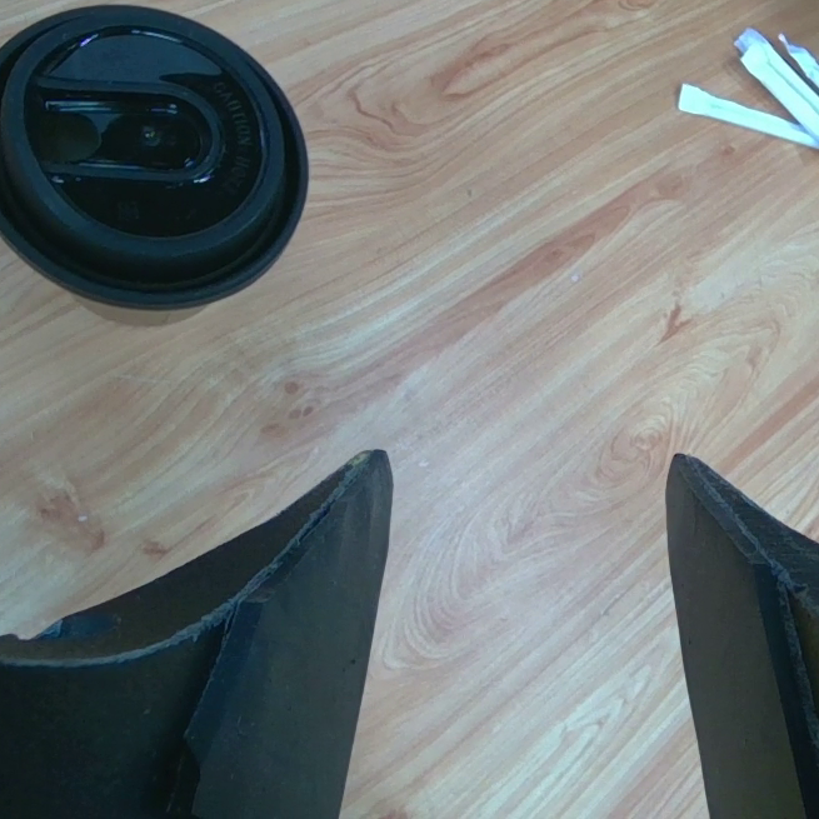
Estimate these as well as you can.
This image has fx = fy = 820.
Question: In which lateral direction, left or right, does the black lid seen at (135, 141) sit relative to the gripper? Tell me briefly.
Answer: left

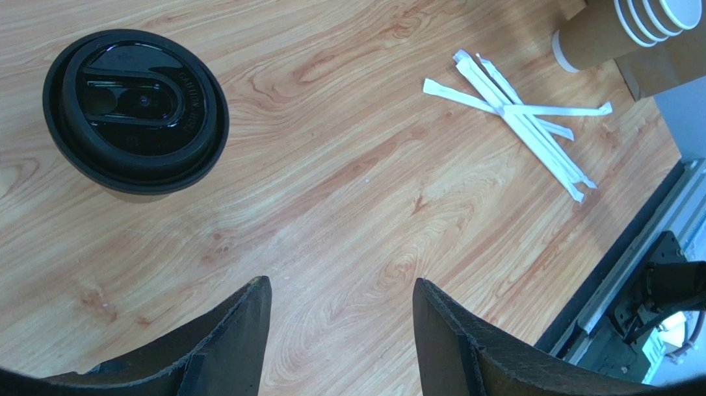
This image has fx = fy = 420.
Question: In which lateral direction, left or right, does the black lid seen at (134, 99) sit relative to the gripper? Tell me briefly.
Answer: left

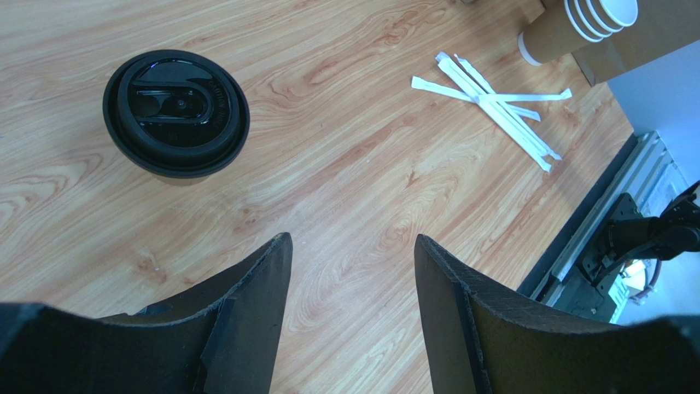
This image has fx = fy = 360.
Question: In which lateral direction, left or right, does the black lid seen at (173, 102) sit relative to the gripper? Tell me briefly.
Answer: left

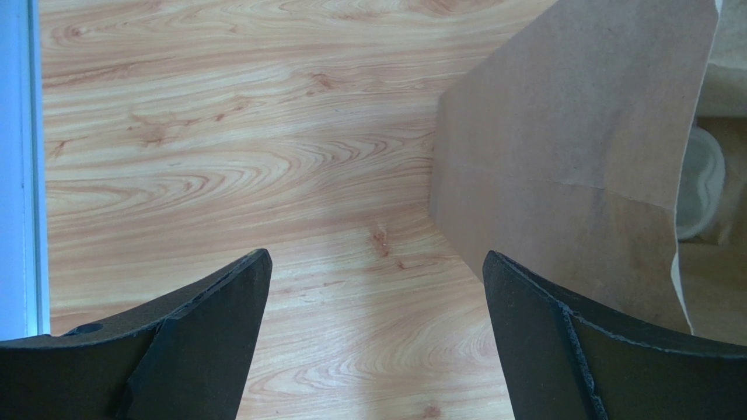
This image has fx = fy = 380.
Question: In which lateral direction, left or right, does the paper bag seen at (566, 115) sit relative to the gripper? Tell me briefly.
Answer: right

